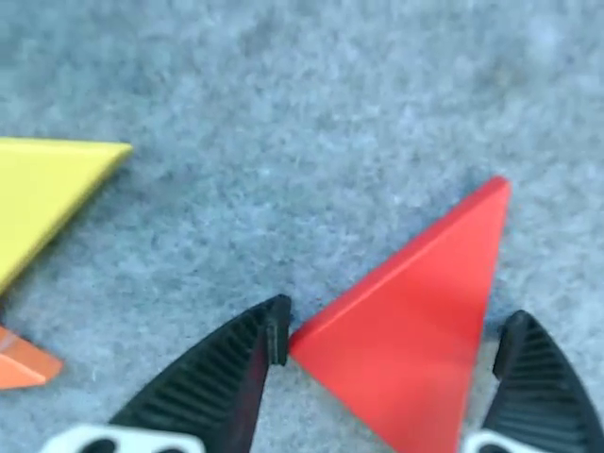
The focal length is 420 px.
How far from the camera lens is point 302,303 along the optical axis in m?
0.11

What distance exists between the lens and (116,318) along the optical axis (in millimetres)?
115

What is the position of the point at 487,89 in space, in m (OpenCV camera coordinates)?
(0.037, -0.029, 0.091)

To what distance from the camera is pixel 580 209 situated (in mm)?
100

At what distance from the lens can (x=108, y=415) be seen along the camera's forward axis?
12.8cm

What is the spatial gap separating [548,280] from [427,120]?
0.171 ft

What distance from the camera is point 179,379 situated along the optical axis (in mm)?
87

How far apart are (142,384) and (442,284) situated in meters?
0.09

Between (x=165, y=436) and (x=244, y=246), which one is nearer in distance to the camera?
(x=165, y=436)

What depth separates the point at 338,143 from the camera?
0.315ft

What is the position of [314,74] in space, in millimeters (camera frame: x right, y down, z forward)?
(0, -33, 91)

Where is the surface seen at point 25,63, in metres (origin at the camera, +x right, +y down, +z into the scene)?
(-0.062, -0.035, 0.092)

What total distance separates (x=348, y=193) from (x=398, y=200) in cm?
1.2

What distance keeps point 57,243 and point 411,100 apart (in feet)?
0.30

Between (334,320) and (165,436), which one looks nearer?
(165,436)

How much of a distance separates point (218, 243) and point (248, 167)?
22 millimetres

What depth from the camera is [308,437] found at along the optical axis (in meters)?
0.13

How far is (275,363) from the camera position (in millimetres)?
108

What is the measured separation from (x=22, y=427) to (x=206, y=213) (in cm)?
9.6

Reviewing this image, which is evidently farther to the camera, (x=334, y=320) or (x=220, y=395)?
(x=334, y=320)

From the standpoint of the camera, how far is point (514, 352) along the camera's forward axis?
0.312 feet
